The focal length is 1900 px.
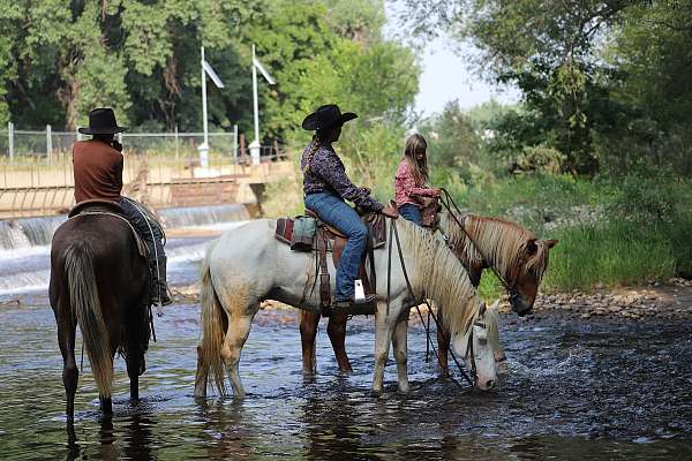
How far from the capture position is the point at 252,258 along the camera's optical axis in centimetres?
1571

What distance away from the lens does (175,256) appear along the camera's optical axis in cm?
4716

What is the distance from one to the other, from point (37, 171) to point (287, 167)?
1174 cm

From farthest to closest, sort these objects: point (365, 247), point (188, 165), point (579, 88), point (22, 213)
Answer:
point (188, 165), point (22, 213), point (579, 88), point (365, 247)

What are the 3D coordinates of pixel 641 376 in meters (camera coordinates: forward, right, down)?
(16.77, 2.61, 1.29)

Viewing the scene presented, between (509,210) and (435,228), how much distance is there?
20.1 metres

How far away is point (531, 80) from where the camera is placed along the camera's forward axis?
46.9 meters

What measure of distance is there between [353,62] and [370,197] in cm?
6410

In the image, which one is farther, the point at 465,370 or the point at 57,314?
the point at 465,370

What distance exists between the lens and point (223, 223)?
65658mm

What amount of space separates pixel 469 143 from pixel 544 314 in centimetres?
3794

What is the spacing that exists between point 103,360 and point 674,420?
4.23 m

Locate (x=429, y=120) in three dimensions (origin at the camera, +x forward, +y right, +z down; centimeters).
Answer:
(7044, 310, -409)

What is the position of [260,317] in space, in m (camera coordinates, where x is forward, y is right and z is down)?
(26.91, -1.22, 1.23)

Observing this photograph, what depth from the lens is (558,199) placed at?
1557 inches

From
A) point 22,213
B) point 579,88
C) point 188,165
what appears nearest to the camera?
point 579,88

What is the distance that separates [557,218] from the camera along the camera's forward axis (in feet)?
118

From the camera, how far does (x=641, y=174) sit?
44304 millimetres

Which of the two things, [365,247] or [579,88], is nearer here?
[365,247]

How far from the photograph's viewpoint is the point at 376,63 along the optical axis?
7899 centimetres

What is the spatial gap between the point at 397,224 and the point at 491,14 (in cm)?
2136

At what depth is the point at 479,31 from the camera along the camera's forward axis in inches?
1513

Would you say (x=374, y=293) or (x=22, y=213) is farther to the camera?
(x=22, y=213)
